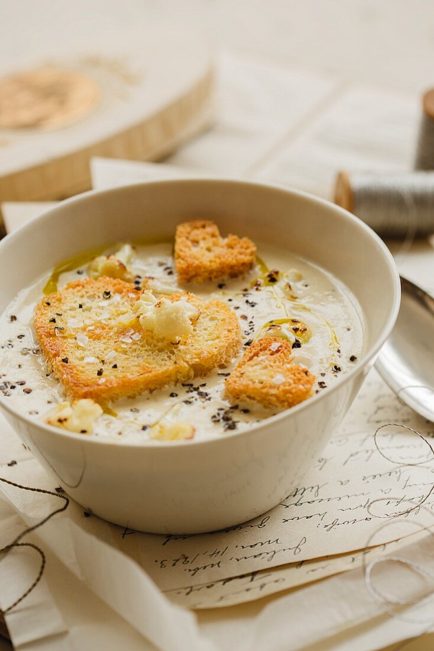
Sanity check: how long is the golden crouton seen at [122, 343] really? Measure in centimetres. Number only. 7.1
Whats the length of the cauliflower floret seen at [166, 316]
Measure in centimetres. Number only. 2.1
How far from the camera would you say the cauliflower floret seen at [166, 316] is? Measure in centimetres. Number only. 38.5
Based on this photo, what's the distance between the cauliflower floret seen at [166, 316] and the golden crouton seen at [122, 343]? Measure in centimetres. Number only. 1.9
